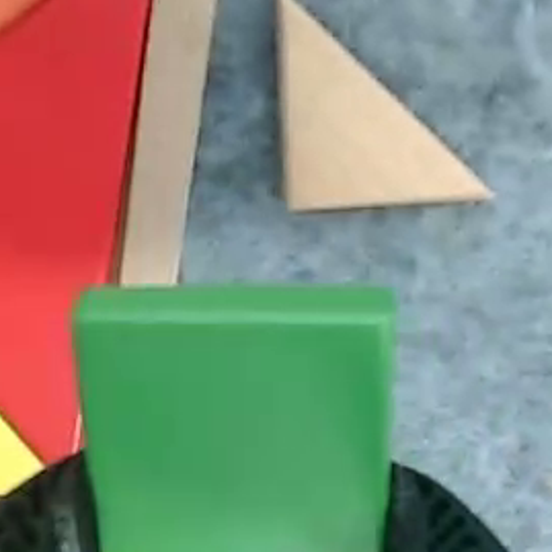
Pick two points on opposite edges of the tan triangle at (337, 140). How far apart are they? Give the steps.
Real span ≈ 2.3 cm
Edge pixels: (284, 196), (387, 89)
Span in the image = √((387 − 284)² + (196 − 89)²) = 149 px
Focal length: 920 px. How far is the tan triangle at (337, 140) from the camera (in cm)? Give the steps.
Depth = focal length × real span / span in the image = 920 × 2.3 / 149 = 14.2 cm
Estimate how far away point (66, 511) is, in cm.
10.9
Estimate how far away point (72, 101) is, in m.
0.144
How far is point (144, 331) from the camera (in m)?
0.101
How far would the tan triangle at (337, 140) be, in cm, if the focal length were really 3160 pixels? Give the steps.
Depth = focal length × real span / span in the image = 3160 × 2.3 / 149 = 48.8 cm
